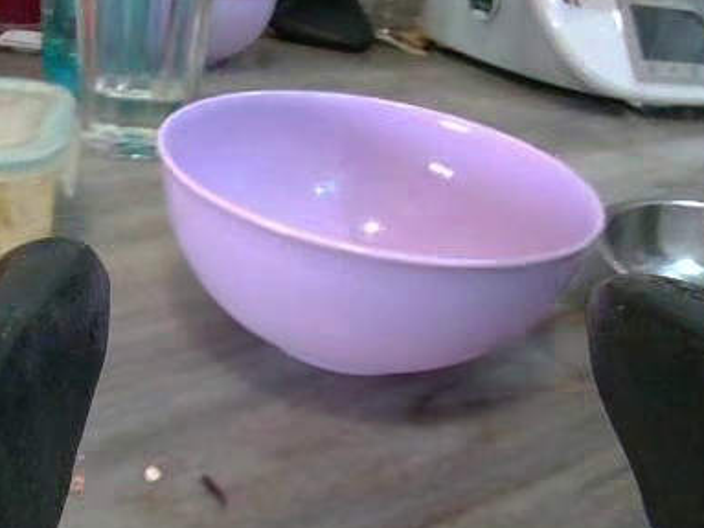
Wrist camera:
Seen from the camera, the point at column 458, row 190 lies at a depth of 11.5 inches.
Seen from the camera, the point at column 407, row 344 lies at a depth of 8.1 inches.
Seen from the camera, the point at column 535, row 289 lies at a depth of 8.0 inches.
